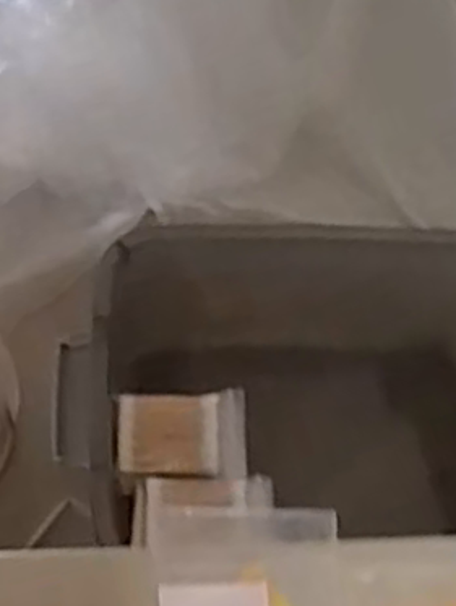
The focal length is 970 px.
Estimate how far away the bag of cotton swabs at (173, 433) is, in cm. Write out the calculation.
Edges: (116, 435), (246, 435)
Actual size ≈ 9.7 cm
Size in the image = 246 − 116 = 130 px
Depth = focal length × actual size / size in the image = 970 × 9.7 / 130 = 72.4 cm
